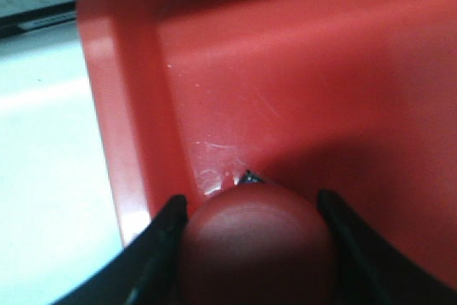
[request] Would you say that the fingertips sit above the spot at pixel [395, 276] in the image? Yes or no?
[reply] Yes
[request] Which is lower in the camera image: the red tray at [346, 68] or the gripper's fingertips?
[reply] The gripper's fingertips
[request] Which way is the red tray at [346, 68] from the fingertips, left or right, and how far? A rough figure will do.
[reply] 0.04 m right
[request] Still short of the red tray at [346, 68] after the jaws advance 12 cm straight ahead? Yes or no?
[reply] No
